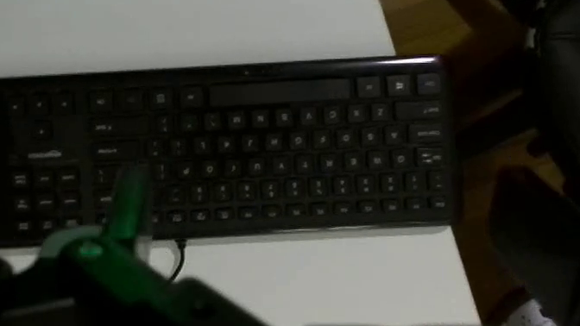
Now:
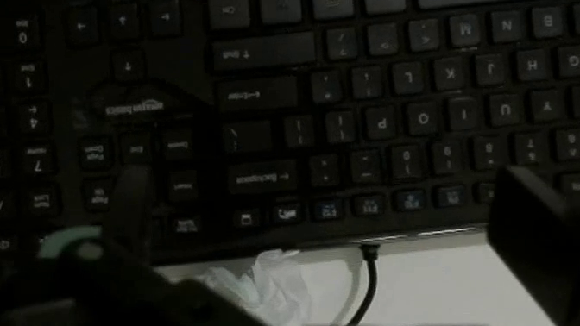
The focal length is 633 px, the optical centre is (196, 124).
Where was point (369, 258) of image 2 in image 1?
[181, 247]
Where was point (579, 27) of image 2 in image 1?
[302, 121]
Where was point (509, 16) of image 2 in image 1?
[262, 113]
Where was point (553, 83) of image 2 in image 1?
[286, 152]
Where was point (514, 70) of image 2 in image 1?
[264, 144]
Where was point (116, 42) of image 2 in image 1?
[36, 117]
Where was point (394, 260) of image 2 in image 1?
[193, 248]
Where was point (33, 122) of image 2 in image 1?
out of view
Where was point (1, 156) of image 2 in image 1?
out of view
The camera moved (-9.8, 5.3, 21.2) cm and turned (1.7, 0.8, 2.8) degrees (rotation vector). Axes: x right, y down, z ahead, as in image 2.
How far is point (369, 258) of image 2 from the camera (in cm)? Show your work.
Match in image 1: (181, 247)
Lens distortion: small
Corrected for the turn = (181, 247) rotated by (-1.7, -0.8, -2.8) degrees = (179, 267)
Parallax in x = 179 - 369 = -190 px
Pixels from centre = 179 - 196 = -17 px
Depth = (focal length × move right - pixels from centre × move ahead) / parallax = (633 × (-9.8) - (-17) × 21.2) / (-190) = (-6203.4 - (-360.4)) / (-190) = -5843 / (-190) = 30.8 cm
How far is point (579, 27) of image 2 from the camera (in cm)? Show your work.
Match in image 1: (302, 121)
Lens distortion: small
Corrected for the turn = (302, 121) rotated by (-1.7, -0.8, -2.8) degrees = (293, 135)
Parallax in x = 293 - 579 = -286 px
Pixels from centre = 293 - 196 = 97 px
Depth = (focal length × move right - pixels from centre × move ahead) / parallax = (633 × (-9.8) - 97 × 21.2) / (-286) = (-6203.4 - 2056.4) / (-286) = -8259.8 / (-286) = 28.9 cm
